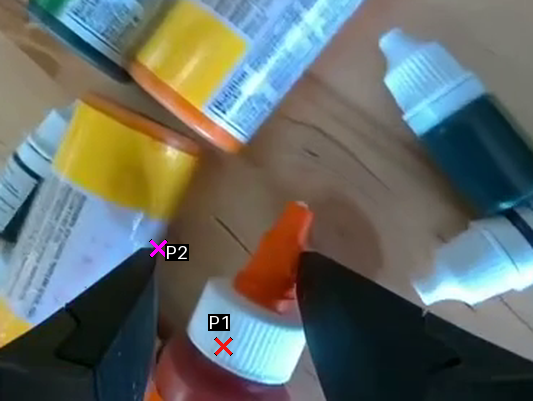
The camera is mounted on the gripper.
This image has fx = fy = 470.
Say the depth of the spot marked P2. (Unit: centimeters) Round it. 14 centimetres
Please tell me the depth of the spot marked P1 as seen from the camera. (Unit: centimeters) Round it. 10 centimetres
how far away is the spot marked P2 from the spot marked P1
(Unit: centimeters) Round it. 5 centimetres
